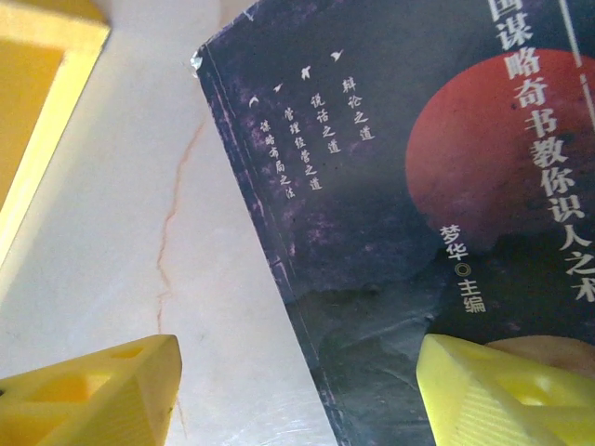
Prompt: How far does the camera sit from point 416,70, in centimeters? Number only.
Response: 7.7

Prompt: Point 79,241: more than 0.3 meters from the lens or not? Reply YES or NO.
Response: NO

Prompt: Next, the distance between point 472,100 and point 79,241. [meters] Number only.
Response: 0.162

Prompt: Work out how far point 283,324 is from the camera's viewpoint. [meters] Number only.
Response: 0.122

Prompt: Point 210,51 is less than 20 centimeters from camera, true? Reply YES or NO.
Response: YES

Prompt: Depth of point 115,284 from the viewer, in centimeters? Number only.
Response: 15.8

